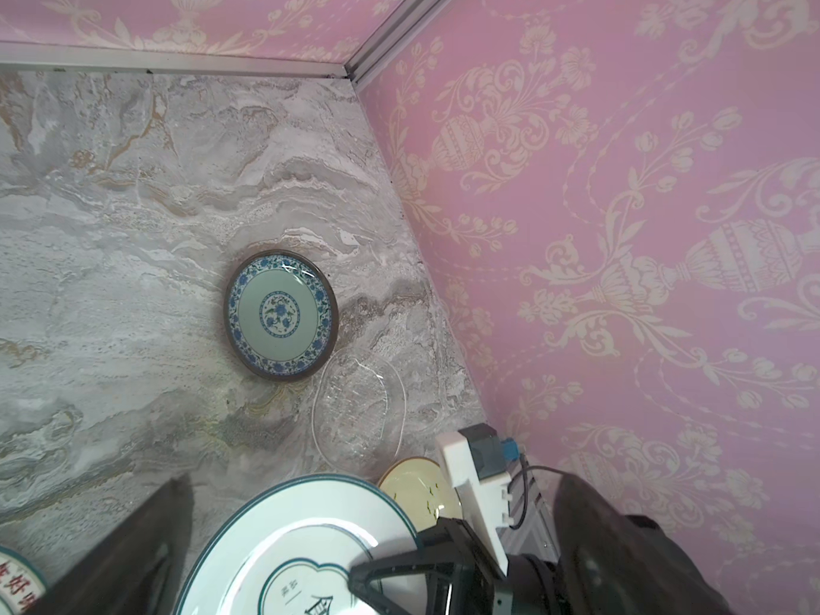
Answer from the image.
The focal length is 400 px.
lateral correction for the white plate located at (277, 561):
left 6.3 centimetres
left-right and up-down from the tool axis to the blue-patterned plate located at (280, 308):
left 11.0 centimetres, down 17.6 centimetres
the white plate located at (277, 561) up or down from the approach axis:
down
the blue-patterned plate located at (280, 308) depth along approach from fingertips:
36.1 centimetres
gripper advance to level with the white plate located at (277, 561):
9.7 centimetres
